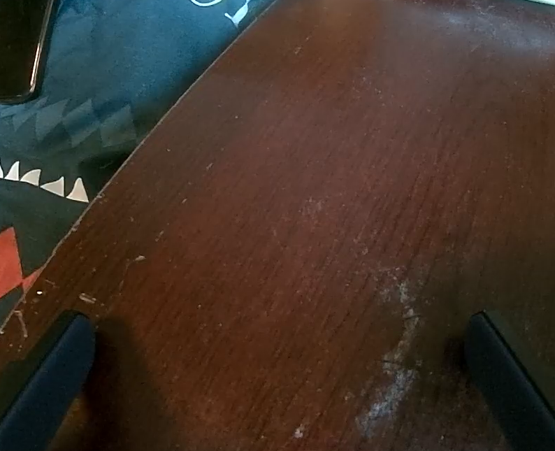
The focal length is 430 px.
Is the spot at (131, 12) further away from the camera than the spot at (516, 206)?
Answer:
yes
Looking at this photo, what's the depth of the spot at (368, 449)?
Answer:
around 4.5 inches
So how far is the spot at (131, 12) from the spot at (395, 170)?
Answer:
around 10.3 inches
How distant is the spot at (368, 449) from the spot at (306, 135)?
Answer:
around 5.1 inches
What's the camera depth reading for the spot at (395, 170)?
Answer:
around 6.9 inches
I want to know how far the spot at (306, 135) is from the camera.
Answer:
around 7.4 inches
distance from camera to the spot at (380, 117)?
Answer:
around 7.6 inches
